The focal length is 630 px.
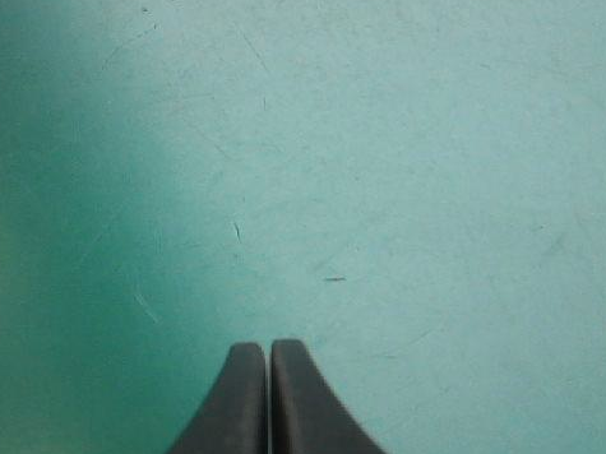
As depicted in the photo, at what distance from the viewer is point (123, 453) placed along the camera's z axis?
0.26 meters

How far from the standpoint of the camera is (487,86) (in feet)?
1.03

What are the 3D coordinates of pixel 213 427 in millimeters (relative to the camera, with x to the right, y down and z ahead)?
(-12, 27, 85)

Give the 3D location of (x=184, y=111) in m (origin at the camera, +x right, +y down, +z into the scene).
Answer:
(-0.058, -0.057, 0.306)

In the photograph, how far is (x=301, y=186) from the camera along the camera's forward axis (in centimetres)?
29.2

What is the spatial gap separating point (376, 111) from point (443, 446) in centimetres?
15.3

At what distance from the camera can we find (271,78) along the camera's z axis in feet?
1.03

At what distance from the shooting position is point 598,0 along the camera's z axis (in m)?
0.33

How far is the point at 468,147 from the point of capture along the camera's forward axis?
300 millimetres

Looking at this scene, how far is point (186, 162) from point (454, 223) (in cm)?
12.6

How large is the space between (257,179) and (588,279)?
0.493 ft

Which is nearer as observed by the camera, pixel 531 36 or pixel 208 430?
pixel 208 430

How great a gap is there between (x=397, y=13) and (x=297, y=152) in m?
0.09

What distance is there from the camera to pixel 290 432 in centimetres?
8.5

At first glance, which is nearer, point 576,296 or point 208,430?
point 208,430

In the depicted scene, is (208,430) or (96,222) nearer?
(208,430)

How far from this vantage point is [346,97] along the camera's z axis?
309mm
